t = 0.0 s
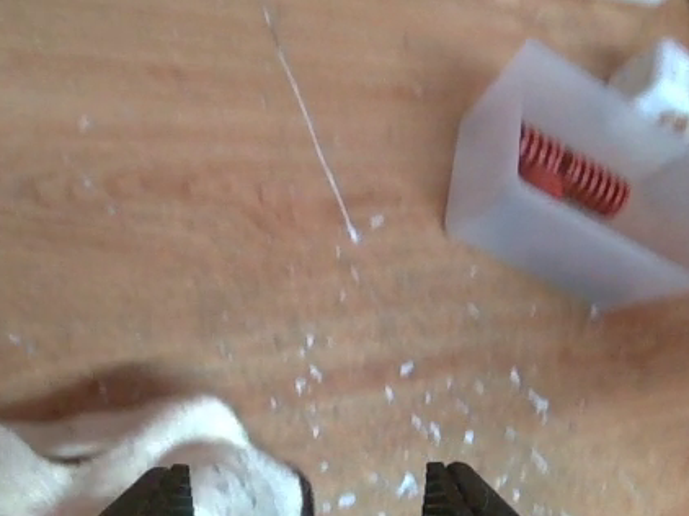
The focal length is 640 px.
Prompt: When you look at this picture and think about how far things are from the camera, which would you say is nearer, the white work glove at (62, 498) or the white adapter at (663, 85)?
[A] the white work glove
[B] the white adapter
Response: [A]

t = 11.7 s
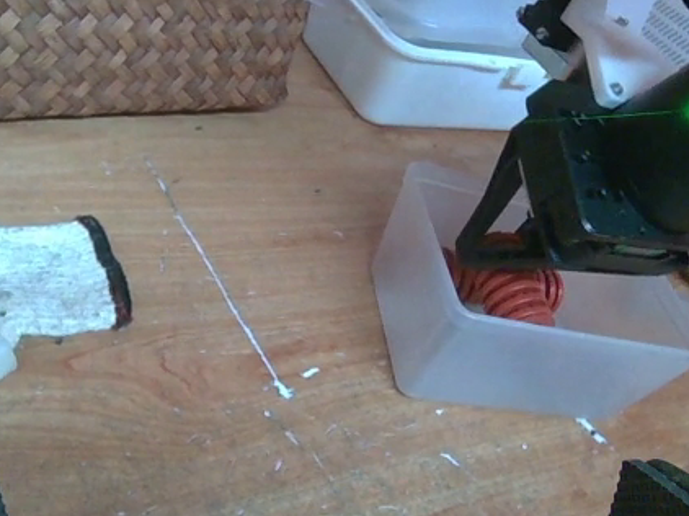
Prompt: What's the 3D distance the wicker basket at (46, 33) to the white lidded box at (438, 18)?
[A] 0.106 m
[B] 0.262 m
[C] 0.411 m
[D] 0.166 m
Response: [B]

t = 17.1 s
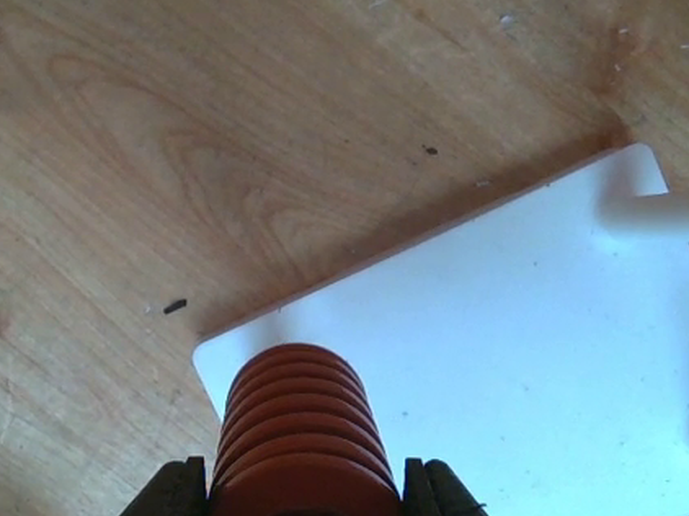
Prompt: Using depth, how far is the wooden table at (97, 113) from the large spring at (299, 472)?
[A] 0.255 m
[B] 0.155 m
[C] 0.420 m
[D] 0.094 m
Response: [B]

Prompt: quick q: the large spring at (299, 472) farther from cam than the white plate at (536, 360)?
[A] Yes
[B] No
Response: [B]

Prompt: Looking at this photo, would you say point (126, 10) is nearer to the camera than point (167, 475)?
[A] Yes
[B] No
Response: [B]

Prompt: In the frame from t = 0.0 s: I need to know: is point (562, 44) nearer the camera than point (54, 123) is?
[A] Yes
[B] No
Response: [B]

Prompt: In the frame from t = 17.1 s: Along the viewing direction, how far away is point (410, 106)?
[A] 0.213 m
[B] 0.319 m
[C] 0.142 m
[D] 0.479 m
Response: [A]

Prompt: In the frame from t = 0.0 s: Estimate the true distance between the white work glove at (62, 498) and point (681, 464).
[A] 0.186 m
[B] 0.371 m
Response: [B]

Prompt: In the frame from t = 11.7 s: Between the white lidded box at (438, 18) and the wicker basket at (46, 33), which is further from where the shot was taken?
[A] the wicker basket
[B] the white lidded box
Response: [B]

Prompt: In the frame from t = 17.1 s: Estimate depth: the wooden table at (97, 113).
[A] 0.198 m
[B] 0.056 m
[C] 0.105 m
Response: [A]

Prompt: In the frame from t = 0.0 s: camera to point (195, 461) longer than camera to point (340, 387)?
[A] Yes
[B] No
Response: [B]

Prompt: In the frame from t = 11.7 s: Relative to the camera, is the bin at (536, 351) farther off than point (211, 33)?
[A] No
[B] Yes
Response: [A]

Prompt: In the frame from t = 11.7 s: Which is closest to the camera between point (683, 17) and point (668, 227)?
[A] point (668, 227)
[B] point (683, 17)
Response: [A]

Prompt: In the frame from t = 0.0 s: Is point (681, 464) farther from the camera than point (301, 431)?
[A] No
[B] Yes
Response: [B]

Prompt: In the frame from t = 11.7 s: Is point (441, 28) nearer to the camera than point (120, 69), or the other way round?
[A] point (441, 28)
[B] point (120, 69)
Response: [B]

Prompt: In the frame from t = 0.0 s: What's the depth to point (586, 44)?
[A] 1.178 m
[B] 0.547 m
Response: [B]

